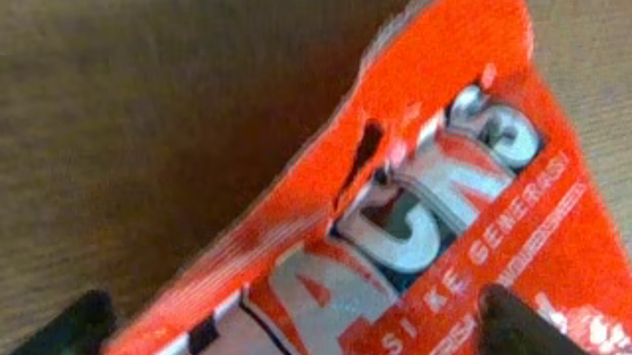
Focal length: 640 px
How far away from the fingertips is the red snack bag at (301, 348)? Something like 7 millimeters.
